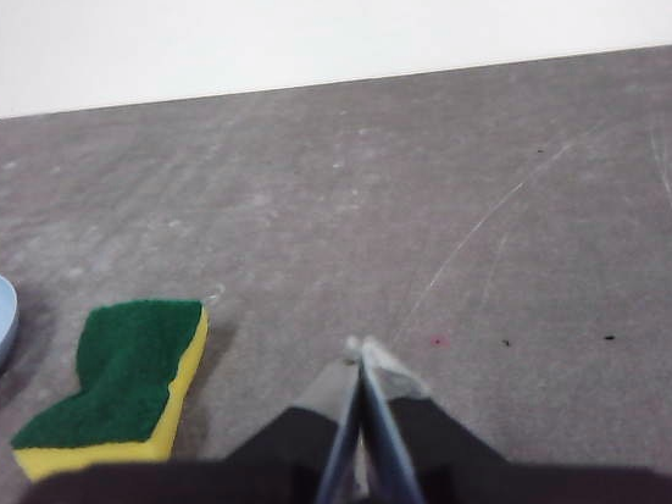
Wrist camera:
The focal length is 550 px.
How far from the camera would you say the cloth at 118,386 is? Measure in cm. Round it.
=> 27 cm
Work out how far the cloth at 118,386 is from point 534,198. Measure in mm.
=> 315 mm
